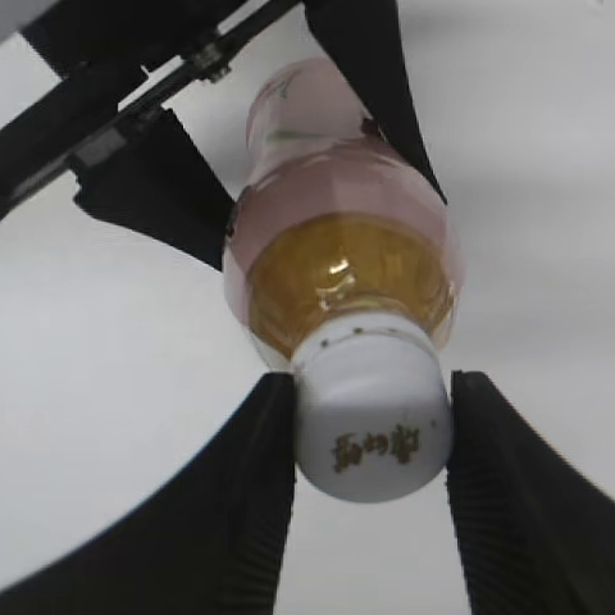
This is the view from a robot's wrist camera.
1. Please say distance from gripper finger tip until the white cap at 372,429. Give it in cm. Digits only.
1.7
